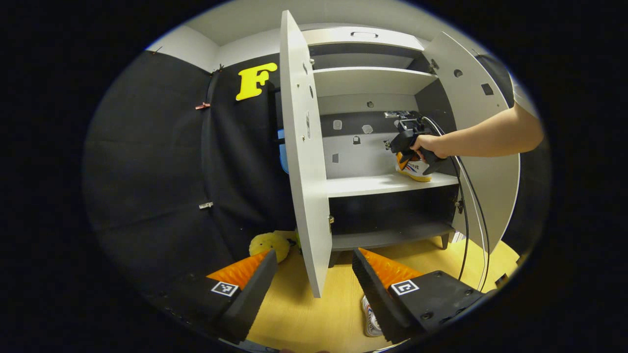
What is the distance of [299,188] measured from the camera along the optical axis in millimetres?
177

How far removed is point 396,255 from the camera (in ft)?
1.529

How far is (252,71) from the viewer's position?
2.427 feet

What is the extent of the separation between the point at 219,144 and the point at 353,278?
1006 millimetres

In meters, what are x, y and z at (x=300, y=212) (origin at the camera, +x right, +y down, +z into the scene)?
(-0.016, 0.046, 0.183)

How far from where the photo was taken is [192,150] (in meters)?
0.696

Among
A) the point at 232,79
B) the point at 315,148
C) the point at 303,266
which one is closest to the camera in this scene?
the point at 315,148

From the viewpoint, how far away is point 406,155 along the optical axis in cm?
41.8

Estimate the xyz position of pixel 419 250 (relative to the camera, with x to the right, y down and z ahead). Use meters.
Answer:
(0.415, 0.321, 0.451)

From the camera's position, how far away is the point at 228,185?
2.708 feet

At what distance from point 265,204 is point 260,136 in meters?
0.431

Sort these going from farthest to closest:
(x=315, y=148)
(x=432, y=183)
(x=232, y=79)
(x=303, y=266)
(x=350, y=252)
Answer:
1. (x=232, y=79)
2. (x=350, y=252)
3. (x=303, y=266)
4. (x=432, y=183)
5. (x=315, y=148)

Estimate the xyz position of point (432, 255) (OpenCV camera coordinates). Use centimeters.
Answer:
(44.8, 33.0, 38.8)

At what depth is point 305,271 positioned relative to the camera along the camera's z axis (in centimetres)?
45.8

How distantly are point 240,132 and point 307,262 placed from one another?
0.847m

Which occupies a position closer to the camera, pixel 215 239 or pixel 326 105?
pixel 326 105

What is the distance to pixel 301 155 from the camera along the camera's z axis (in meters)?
0.188

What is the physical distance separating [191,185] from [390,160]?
1.038 meters

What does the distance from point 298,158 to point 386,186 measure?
34.2 centimetres

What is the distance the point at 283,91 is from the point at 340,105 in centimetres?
55.7

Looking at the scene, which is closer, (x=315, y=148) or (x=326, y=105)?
(x=315, y=148)

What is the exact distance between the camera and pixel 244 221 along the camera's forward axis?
0.854 meters

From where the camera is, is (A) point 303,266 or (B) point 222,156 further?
(B) point 222,156
